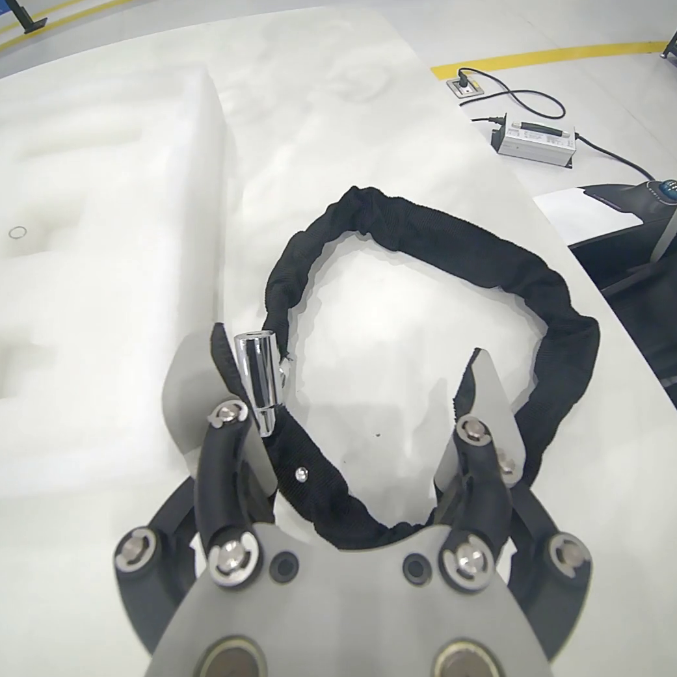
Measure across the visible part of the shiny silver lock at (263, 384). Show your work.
Physical size ≈ 4.7 cm
Edge pixels: (253, 332), (273, 431)
Apparent size = √((273 - 253)² + (431 - 332)²) = 101 px
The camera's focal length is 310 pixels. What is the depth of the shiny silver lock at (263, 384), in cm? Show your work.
Distance = focal length × physical size / apparent size = 310 × 4.7 / 101 = 14.4 cm
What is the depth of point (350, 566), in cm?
5.9
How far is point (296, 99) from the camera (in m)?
0.286
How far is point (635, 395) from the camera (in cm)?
18.0
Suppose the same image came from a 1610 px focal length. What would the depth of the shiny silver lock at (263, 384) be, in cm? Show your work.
Distance = focal length × physical size / apparent size = 1610 × 4.7 / 101 = 74.9 cm
